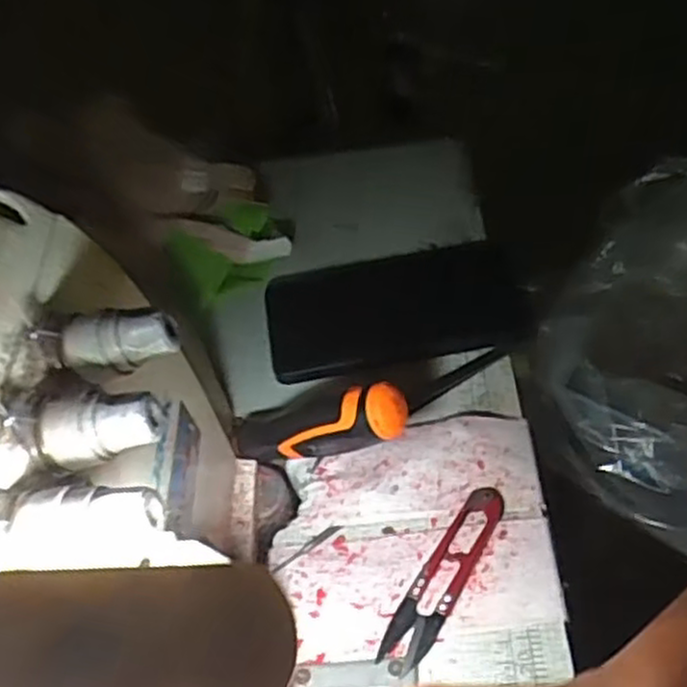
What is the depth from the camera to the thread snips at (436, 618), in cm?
38.3
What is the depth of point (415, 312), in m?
0.484
